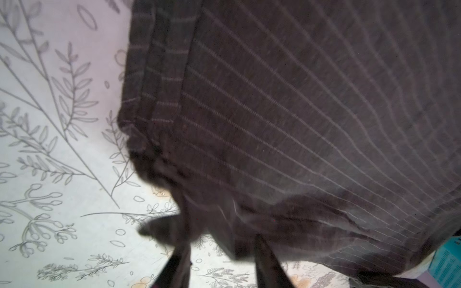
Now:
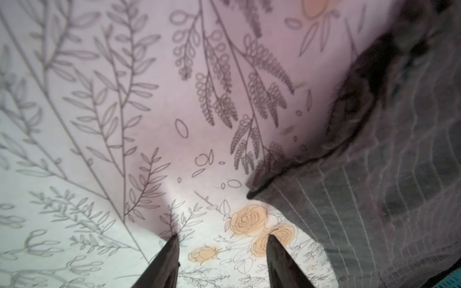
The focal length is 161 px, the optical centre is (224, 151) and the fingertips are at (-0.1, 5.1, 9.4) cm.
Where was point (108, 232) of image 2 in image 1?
[55, 153]
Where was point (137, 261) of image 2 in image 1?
[98, 194]
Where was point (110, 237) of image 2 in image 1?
[59, 160]
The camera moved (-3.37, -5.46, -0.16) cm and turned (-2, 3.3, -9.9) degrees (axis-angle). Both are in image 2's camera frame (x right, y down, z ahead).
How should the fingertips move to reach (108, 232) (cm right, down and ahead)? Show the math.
In image 1: (55, 153)
Lens distortion: small
Corrected for the turn = (55, 153) rotated by (2, -3.3, 9.9) degrees = (36, 115)
Shift in y = 115 - 232 = -117 px
Pixels from centre = 115 - 151 = -36 px
Depth = (focal length * move down - pixels from centre * move ahead) / shift = (161 * (-5.46) - (-36) * (-0.16)) / (-117) = (-879.06 - 5.76) / (-117) = -884.82 / (-117) = 7.6 cm
Right of the camera ~ -5.4 cm
Down from the camera ~ 3.5 cm
From the fingertips = (right, down, depth) - fingertips = (-5.4, 3.5, 7.6) - (-0.1, 5.1, 9.4) = (-5.3, -1.6, -1.8) cm
Would closing now pinch that exact spot? no
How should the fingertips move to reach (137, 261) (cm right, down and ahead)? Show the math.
In image 1: (98, 194)
Lens distortion: small
Corrected for the turn = (98, 194) rotated by (2, -3.3, 9.9) degrees = (78, 166)
Shift in y = 166 - 261 = -95 px
Pixels from centre = 166 - 151 = 15 px
Depth = (focal length * move down - pixels from centre * move ahead) / shift = (161 * (-5.46) - 15 * (-0.16)) / (-95) = (-879.06 - (-2.4)) / (-95) = -876.66 / (-95) = 9.2 cm
Right of the camera ~ -5.0 cm
Down from the camera ~ 5.9 cm
From the fingertips = (right, down, depth) - fingertips = (-5.0, 5.9, 9.2) - (-0.1, 5.1, 9.4) = (-4.9, 0.8, -0.2) cm
Would closing now pinch that exact spot? maybe
